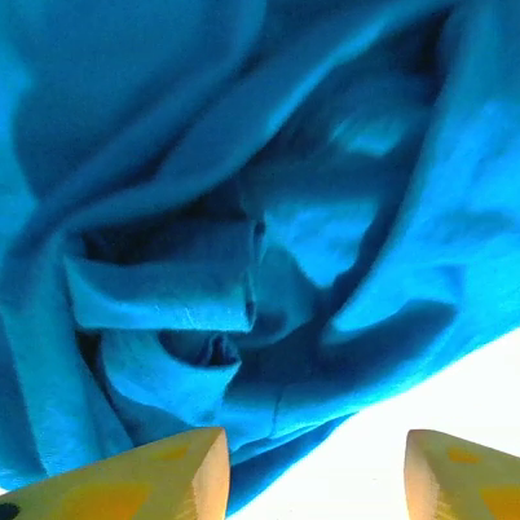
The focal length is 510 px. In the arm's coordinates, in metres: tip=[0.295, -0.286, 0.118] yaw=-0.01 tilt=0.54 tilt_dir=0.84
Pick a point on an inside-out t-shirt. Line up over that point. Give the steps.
Inside-out t-shirt: at (283, 155)
Going straight down, the gripper lands at: (238, 369)
Gap right in the image ≈ 0.008 m
Gap up in the image ≈ 0.062 m
Image right, in the arm's axes = (cos(yaw), sin(yaw)) = (cos(-0.01), sin(-0.01)) = (1.000, -0.010)
Image up, in the arm's axes = (-sin(yaw), cos(yaw)) = (0.010, 1.000)
Move = gap right × image right + gap up × image up = 0.008 × (1.000, -0.010) + 0.062 × (0.010, 1.000) = (0.009, 0.062) m
Goal = tip + move = (0.295, -0.286) + (0.009, 0.062) = (0.304, -0.224) m
Length of the move = √(0.009² + 0.062²) = 0.063 m
Lined up already (within 0.02 m)? 0.063 ≥ 0.02, so no
